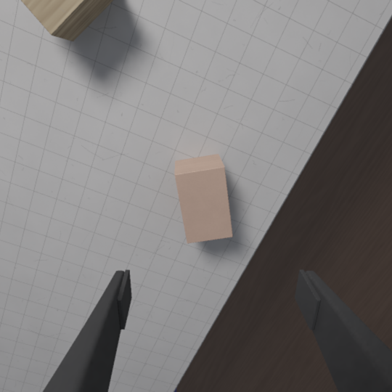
**How far is the block seen at <203, 198> from where the picture was taken in mm?**
237

**distance camera the surface at <18, 66>
I need it in mm.**
230

**How far into the scene is the surface at <86, 275>, counting from the camera in mm?**
304

**depth of the surface at <145, 369>
I need it in mm.**
357

